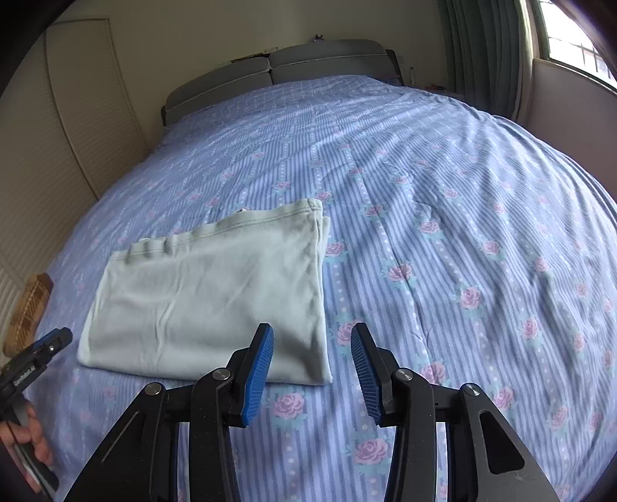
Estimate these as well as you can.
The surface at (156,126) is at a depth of 1626 mm.
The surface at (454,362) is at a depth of 139 mm.
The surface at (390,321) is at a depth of 167 mm.
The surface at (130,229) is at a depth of 347 mm.
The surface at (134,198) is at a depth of 469 mm.
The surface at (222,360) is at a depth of 168 mm.
